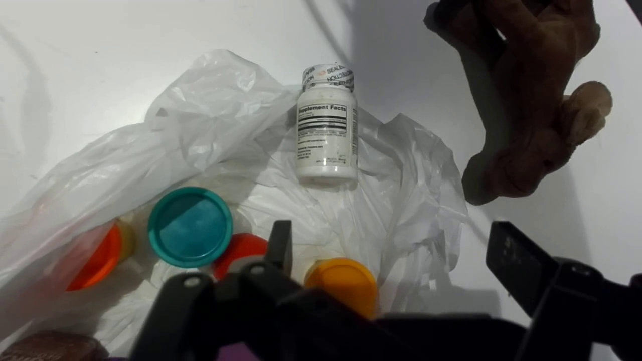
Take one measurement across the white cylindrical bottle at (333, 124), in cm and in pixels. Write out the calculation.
True size ≈ 4.4 cm
Edges: (296, 124), (358, 125)
Size in the image = √((358 − 296)² + (125 − 124)²) = 62 px
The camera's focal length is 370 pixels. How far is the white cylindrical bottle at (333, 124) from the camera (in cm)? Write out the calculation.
Distance = focal length × true size / size in the image = 370 × 4.4 / 62 = 26.3 cm
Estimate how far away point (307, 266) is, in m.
0.290
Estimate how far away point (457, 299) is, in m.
0.313
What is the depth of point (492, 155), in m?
0.333
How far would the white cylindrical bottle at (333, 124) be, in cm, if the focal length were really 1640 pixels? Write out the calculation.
Distance = focal length × true size / size in the image = 1640 × 4.4 / 62 = 116.4 cm
